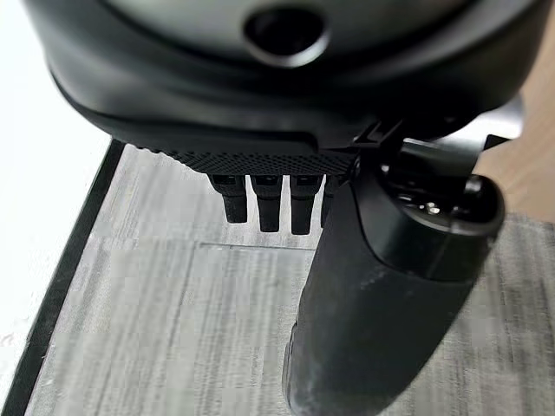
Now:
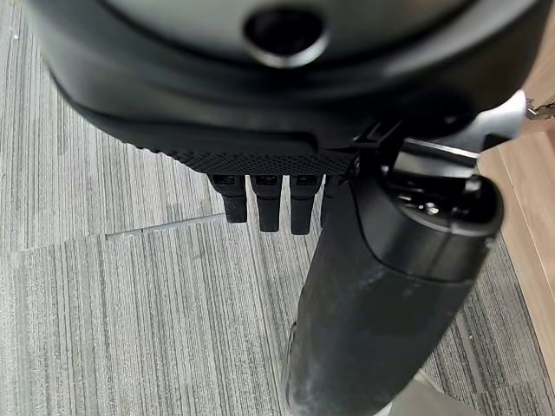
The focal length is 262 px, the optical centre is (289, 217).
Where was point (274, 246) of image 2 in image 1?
hidden
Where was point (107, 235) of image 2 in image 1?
[202, 242]
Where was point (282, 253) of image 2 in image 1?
hidden
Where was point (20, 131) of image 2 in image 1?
hidden
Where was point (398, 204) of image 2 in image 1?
on the gripper
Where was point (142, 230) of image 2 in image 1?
[231, 245]
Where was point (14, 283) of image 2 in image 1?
[120, 262]
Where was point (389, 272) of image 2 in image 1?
on the gripper
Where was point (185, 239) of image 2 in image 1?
[265, 265]
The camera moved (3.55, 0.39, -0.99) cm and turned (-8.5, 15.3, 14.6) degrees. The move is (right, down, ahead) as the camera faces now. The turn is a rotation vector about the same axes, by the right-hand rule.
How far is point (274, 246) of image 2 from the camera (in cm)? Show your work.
In image 1: hidden, so can't triangulate
Depth ≈ 50.6 cm
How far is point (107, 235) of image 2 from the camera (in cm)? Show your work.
In image 1: (202, 242)
Lens distortion: small
With the camera's turn undone = (202, 242) rotated by (8.5, -15.3, -14.6) degrees = (122, 237)
Shift in x = 122 - 107 = 15 px
Pixels from centre = 122 - 289 = -167 px
Depth = (focal length · move right - pixels from centre · move ahead) / shift = (262 · 3.55 - (-167) · (-0.99)) / 15 = (930.1 - 165.33) / 15 = 764.77 / 15 = 51.0 cm
